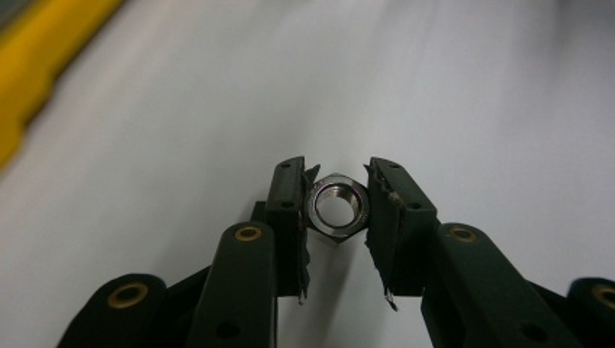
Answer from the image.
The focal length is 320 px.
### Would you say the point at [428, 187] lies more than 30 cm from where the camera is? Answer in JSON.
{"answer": false}

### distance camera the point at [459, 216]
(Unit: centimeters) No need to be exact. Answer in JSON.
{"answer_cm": 13}

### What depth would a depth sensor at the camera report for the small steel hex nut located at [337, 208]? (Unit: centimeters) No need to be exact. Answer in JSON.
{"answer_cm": 11}

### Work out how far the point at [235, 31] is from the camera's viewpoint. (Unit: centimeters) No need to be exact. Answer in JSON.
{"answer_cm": 16}

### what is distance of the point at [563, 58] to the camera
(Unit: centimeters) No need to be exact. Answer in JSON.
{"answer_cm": 16}

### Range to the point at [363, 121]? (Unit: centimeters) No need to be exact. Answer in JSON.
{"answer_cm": 14}

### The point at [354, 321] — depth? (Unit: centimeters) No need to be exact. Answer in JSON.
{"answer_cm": 11}

